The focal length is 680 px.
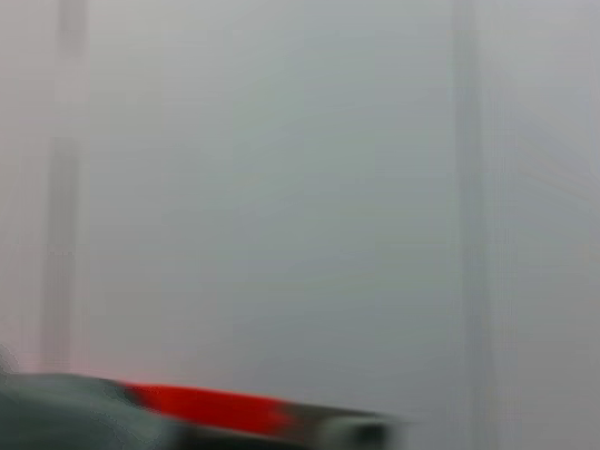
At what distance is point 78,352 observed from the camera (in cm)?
49.0

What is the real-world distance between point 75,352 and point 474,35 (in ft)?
1.77

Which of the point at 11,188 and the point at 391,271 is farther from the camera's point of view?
the point at 391,271

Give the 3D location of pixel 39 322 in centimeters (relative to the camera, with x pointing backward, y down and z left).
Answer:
(-48.2, 6.9, 18.4)

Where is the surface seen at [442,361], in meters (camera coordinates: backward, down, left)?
(-0.641, 0.129, -0.134)

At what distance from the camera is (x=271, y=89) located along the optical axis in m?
0.62

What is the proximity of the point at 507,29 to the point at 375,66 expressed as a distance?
0.21 m

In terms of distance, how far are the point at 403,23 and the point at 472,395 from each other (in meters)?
0.38

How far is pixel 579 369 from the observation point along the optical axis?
0.76m

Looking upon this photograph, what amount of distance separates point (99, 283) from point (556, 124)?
573mm

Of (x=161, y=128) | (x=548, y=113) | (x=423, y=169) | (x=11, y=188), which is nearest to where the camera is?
(x=11, y=188)

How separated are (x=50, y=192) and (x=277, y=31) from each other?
26.2cm

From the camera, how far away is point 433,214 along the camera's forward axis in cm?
66.8

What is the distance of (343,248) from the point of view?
602mm

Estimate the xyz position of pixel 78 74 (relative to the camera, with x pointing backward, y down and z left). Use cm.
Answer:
(-52.6, -11.6, 17.1)

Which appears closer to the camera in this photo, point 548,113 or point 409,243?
point 409,243

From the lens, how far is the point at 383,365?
0.60 meters

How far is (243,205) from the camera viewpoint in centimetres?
57.4

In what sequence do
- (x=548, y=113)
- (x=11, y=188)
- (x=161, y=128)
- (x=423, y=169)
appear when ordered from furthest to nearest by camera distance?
(x=548, y=113), (x=423, y=169), (x=161, y=128), (x=11, y=188)

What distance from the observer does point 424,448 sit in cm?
60.9

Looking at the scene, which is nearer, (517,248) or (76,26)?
(76,26)

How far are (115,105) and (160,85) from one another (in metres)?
0.04

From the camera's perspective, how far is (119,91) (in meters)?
0.55
